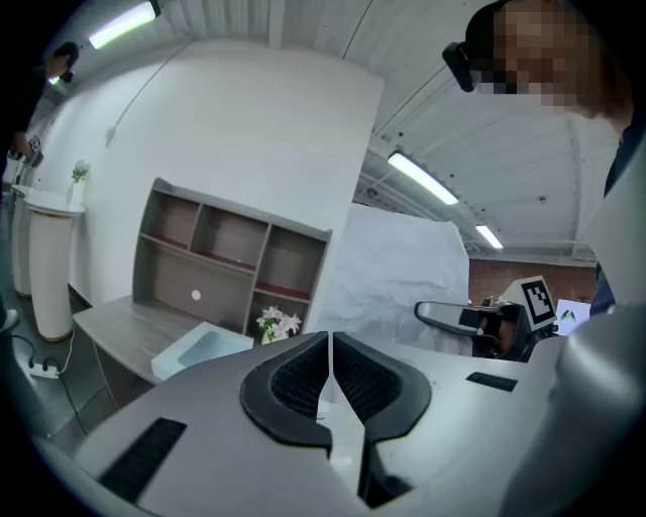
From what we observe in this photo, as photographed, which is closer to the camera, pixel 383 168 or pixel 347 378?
pixel 347 378

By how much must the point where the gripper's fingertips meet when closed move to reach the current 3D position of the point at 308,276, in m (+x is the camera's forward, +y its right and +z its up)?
(0.638, -0.093, -0.037)

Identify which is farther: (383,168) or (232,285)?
(383,168)

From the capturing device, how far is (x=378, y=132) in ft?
4.81

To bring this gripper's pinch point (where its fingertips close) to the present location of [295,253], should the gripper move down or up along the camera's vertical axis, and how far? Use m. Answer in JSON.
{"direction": "up", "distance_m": 0.073}

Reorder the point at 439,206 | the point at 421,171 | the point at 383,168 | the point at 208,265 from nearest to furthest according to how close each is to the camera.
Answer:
the point at 208,265 < the point at 421,171 < the point at 383,168 < the point at 439,206

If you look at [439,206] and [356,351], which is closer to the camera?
[356,351]

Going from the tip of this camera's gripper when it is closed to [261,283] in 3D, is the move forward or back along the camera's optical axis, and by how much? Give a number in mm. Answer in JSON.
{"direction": "forward", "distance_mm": 566}

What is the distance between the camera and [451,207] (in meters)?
2.28

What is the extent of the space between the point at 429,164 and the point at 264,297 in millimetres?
2410

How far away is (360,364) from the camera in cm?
7.7

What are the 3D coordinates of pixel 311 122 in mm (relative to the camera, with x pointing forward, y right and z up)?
(700, -81, 774)

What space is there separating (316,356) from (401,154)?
1.79 metres

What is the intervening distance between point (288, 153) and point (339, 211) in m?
0.41

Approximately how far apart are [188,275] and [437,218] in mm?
3872

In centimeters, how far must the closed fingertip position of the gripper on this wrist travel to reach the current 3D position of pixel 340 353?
2.0

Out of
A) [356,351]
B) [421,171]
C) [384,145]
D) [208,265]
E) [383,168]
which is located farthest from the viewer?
[383,168]

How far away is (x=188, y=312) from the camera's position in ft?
1.99

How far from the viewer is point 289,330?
609 mm

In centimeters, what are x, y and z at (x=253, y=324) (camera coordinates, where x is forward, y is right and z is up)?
(68.3, -35.7, -33.2)

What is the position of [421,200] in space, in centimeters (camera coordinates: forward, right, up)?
(247.1, 178.3, 107.5)

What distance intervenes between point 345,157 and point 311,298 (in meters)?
0.77

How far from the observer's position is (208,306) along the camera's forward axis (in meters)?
0.64

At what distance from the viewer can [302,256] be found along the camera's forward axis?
28.97 inches

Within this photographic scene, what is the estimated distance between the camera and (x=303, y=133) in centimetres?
69.5

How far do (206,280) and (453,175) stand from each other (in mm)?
2835

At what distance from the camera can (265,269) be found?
0.70m
